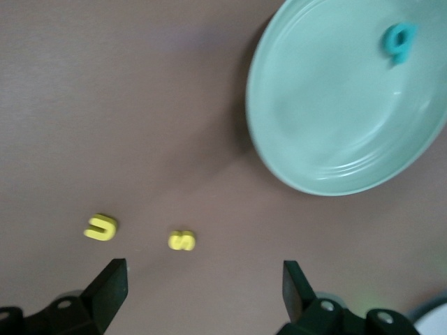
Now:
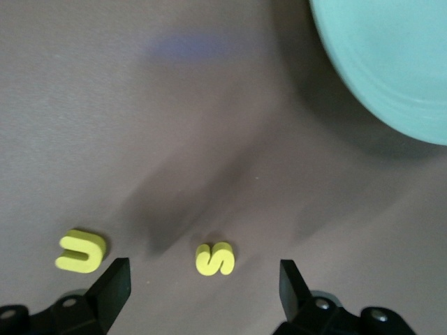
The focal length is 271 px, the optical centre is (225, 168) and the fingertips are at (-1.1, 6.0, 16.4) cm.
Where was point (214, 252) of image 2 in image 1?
[182, 236]
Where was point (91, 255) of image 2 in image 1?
[107, 230]
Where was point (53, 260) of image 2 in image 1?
[83, 230]
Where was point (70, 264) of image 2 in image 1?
[93, 234]
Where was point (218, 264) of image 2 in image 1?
[184, 244]
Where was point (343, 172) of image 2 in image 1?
[264, 198]
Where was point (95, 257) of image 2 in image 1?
[110, 231]
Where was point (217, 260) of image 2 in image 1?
[183, 241]
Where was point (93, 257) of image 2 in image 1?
[109, 231]
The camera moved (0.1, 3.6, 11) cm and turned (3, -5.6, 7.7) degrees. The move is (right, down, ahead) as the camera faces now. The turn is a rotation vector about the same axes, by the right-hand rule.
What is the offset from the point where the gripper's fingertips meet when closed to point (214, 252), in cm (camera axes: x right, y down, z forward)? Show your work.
Same point in image 1: (182, 236)
Lens distortion: small
With the camera's turn undone = (182, 236) rotated by (-3, 5.6, -7.7) degrees = (219, 254)
Shift in x = 219 - 214 = 5 px, too small to triangulate
Depth by eye ≈ 17.0 cm
Right of the camera = (x - centre x) · depth / focal length = (214 - 225) · 17.0 / 271 = -0.7 cm
Down from the camera = (y - centre y) · depth / focal length = (252 - 168) · 17.0 / 271 = 5.3 cm
From the fingertips = (right, down, depth) - fingertips = (-0.7, 5.3, 17.0) - (-1.1, 6.0, 16.4) = (0.4, -0.7, 0.6) cm
Is that point where the fingertips would close? maybe
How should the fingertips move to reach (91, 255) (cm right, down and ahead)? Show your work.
Same point in image 1: (107, 230)
Lens distortion: small
With the camera's turn undone = (107, 230) rotated by (-3, 5.6, -7.7) degrees = (146, 256)
Shift in x = 146 - 91 = 55 px
Pixels from centre = 146 - 225 = -79 px
Depth = (focal length · move right - pixels from centre · move ahead) / shift = (271 · 0.1 - (-79) · 11) / 55 = (27.1 - (-869)) / 55 = 896.1 / 55 = 16.3 cm
Right of the camera = (x - centre x) · depth / focal length = (91 - 225) · 16.3 / 271 = -8.1 cm
Down from the camera = (y - centre y) · depth / focal length = (255 - 168) · 16.3 / 271 = 5.2 cm
From the fingertips = (right, down, depth) - fingertips = (-8.1, 5.2, 16.3) - (-1.1, 6.0, 16.4) = (-7.0, -0.8, -0.1) cm
Is that point where the fingertips would close? no
